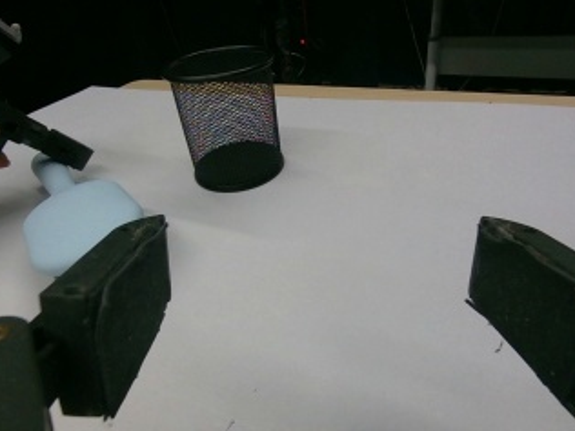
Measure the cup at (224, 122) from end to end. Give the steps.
Real size ≈ 12.1 cm
Edges: (216, 50), (233, 190)
Apparent size = √((233 - 216)² + (190 - 50)²) = 141 px
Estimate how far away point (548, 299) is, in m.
0.072
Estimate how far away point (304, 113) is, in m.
0.449
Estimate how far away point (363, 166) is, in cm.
34.0
